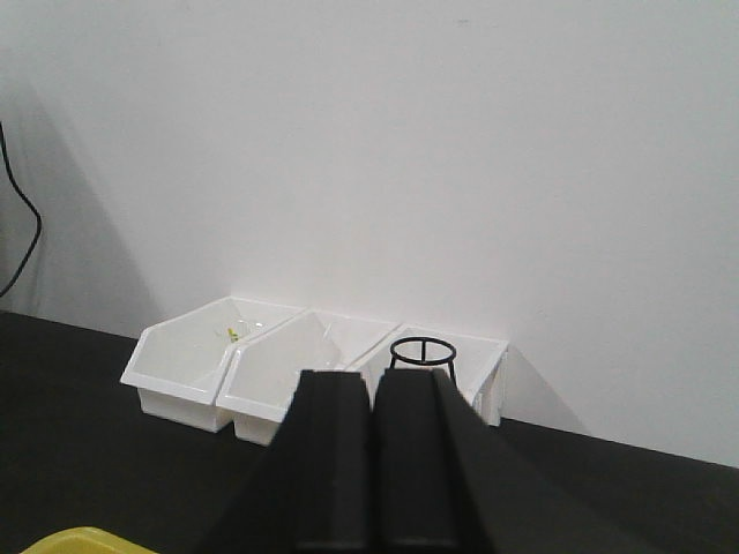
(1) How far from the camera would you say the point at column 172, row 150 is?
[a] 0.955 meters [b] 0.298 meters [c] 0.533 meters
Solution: a
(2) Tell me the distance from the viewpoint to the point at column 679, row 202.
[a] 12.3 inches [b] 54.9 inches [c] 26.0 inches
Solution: c
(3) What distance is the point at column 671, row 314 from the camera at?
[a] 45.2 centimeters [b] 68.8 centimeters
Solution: b
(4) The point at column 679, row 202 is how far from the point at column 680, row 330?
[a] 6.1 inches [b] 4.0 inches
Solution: a
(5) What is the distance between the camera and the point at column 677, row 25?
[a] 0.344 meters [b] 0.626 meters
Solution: b
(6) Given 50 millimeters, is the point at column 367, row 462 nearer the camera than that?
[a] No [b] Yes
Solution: a
